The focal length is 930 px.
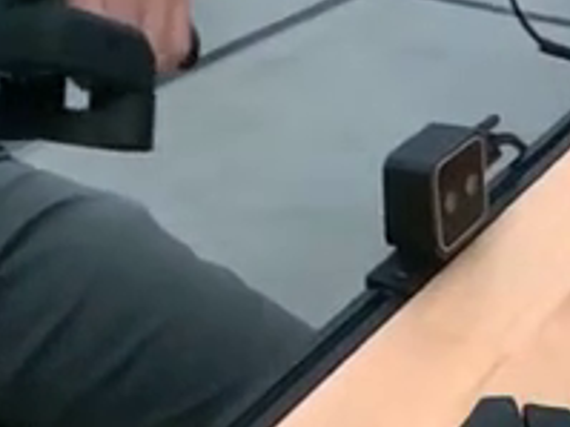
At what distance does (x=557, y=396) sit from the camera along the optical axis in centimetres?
33.2

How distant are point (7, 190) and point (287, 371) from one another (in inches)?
17.14

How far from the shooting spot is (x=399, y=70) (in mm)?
2547

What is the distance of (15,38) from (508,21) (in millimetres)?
2623

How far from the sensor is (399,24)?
9.342 feet

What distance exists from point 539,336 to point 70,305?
16.74 inches

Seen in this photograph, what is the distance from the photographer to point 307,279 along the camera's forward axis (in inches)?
68.67

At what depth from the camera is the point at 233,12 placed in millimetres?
3000

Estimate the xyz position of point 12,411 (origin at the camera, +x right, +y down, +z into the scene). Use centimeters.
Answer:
(-19.3, 14.5, 70.7)

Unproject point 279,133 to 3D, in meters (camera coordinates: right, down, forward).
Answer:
(-0.002, -0.188, 2.277)

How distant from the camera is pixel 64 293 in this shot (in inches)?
27.72

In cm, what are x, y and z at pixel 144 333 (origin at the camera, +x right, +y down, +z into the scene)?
(-9.8, 8.9, 69.9)

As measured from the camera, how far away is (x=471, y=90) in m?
2.400

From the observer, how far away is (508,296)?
387 millimetres

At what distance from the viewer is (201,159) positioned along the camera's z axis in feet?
7.193
